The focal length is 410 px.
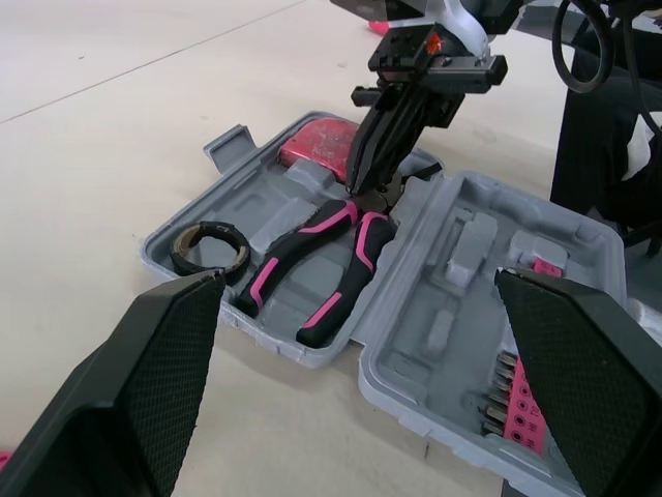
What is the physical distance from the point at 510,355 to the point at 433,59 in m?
0.165

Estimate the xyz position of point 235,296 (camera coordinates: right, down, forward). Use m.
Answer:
(-0.048, 0.024, 0.208)

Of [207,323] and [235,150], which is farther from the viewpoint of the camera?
[235,150]

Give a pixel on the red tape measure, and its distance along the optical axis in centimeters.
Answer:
(322, 141), 30.4 centimeters

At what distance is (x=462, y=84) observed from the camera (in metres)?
0.217

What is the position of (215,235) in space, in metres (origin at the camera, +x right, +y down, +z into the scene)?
(-0.066, -0.008, 0.237)

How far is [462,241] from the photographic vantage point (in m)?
0.255

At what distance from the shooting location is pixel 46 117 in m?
0.321

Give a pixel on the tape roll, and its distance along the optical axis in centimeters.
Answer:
(243,250), 22.8 centimeters

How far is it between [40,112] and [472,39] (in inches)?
12.91

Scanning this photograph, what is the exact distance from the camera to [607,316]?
6.8 cm

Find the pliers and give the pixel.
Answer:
(294, 245)

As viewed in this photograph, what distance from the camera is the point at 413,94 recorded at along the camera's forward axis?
9.28 inches

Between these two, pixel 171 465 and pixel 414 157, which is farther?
pixel 414 157

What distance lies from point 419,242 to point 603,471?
18.7 centimetres

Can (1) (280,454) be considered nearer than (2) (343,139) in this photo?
Yes

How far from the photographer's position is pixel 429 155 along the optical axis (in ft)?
1.012

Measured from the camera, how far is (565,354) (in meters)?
0.074

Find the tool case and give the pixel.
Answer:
[414, 351]

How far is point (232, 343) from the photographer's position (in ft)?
0.673

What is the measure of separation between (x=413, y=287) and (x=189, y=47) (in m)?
0.389
